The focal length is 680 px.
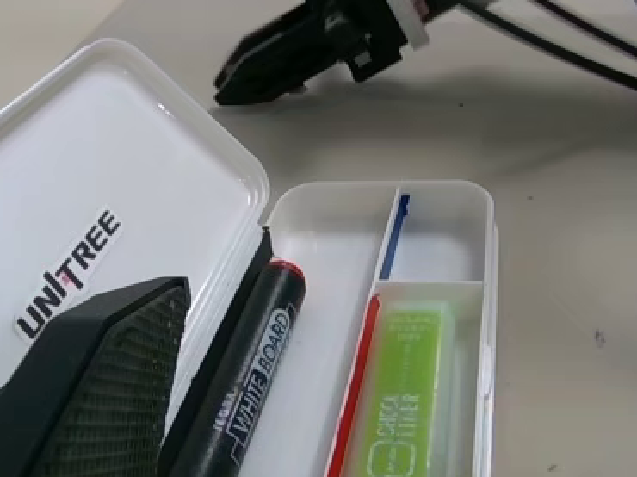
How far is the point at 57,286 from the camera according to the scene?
0.192 meters

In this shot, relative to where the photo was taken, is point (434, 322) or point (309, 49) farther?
point (309, 49)

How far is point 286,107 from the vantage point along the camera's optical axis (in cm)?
38.4

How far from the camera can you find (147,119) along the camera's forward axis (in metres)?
0.241

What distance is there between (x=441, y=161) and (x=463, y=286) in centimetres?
10.8

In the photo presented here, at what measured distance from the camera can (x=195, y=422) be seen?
20.1cm

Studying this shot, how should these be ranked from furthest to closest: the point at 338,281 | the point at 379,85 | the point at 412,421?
the point at 379,85
the point at 338,281
the point at 412,421

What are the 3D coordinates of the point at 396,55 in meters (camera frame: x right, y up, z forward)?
(0.040, 0.092, 0.343)

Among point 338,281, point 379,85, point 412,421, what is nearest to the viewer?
point 412,421

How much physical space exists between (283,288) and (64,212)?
0.248ft

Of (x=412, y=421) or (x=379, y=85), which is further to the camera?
(x=379, y=85)

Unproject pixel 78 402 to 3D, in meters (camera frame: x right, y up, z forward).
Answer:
(-0.023, -0.016, 0.067)

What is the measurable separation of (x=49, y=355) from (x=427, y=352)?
0.142 m

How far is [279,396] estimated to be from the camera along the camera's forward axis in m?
0.224

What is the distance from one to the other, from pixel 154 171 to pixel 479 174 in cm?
14.4

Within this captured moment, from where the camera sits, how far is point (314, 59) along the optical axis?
0.353 meters

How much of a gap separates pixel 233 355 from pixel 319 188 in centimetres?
9.1

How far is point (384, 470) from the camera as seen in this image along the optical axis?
0.171 metres

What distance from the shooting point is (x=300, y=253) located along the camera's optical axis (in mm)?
278

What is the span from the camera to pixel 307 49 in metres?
0.348

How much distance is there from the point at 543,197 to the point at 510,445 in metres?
0.123

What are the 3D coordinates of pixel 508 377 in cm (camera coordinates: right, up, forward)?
(6.1, -4.5, 21.3)

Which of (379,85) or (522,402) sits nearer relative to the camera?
(522,402)
